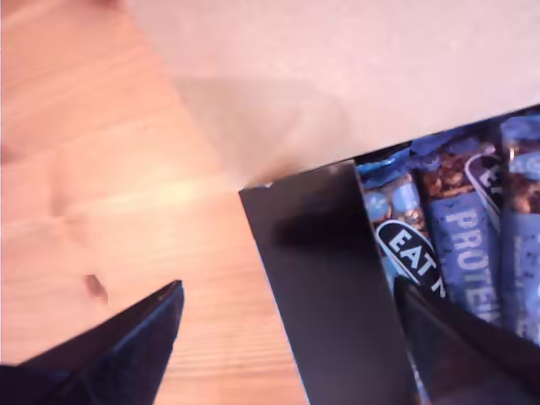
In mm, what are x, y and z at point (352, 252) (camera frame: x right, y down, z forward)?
(28, 16, 137)

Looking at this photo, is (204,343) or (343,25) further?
(204,343)

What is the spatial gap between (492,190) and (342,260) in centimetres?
6.0

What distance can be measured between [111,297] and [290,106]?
23.0 centimetres

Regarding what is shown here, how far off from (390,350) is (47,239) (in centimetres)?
26.8

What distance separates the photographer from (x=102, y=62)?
9.92 inches

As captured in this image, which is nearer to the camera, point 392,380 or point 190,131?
point 392,380

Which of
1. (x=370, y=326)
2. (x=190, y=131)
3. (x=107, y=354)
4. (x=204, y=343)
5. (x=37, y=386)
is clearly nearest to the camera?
(x=37, y=386)

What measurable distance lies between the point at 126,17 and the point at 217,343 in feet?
0.73

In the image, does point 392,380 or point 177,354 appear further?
point 177,354

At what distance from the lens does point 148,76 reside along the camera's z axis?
24.4 centimetres

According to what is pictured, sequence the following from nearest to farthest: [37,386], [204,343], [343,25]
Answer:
[37,386] → [343,25] → [204,343]

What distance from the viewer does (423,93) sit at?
117 millimetres

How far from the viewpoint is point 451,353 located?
0.317ft

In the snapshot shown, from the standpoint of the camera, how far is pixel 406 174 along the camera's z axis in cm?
14.5

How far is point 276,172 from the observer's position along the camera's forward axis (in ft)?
0.44

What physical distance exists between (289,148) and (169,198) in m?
0.15

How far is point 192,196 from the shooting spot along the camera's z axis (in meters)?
0.25

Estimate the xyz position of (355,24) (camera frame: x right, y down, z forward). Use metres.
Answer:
(0.022, -0.051, 0.106)

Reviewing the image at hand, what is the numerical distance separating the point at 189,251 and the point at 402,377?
0.535 feet

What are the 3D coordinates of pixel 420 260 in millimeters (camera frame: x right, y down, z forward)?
(57, 21, 150)

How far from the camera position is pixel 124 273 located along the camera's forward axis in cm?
28.0

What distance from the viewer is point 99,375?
0.275 ft
